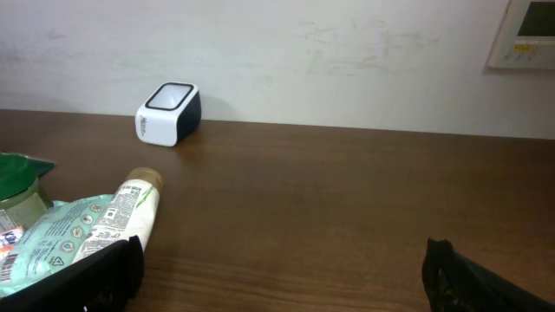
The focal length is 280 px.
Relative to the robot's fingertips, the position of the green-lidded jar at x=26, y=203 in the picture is higher.
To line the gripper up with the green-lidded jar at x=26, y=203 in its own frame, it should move 0.275 m to the left and 0.104 m down.
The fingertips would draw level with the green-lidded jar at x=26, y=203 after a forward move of 0.183 m.
